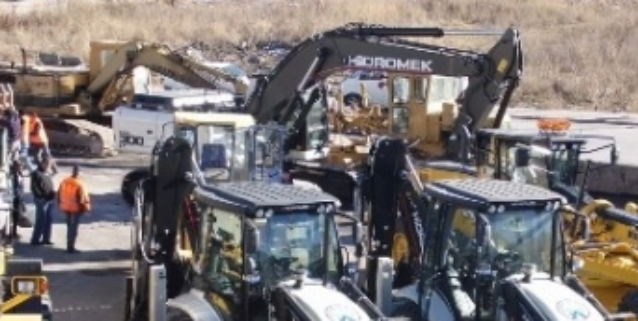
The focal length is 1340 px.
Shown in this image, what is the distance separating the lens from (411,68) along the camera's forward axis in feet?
75.0

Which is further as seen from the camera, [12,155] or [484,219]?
[12,155]

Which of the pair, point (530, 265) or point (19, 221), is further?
point (19, 221)

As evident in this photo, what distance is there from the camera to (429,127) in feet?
86.7

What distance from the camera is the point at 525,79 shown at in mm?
41425

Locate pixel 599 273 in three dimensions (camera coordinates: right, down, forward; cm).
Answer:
(329, 132, 1554)

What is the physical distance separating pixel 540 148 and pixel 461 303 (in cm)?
648

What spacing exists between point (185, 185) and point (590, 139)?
17568 mm

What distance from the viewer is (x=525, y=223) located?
43.6 ft

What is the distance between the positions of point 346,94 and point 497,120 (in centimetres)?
1080

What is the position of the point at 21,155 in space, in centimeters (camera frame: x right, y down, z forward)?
(-506, -8, 2294)

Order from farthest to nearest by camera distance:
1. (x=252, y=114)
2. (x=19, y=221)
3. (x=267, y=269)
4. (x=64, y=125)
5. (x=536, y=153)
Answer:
(x=64, y=125) → (x=252, y=114) → (x=536, y=153) → (x=19, y=221) → (x=267, y=269)

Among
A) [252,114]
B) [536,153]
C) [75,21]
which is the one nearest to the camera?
[536,153]

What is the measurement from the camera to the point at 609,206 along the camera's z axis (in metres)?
17.7

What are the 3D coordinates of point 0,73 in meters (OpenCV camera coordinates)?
(-7.34, -2.00, 31.18)

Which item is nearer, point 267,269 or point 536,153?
point 267,269

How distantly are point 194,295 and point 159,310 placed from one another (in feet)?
1.51

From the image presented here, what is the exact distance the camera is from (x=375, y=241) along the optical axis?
58.9 ft

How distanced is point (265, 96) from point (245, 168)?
3491 mm

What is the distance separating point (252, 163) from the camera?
2176 cm

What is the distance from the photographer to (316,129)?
25.8 m

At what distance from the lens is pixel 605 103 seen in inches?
1532

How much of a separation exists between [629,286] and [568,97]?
2481 centimetres
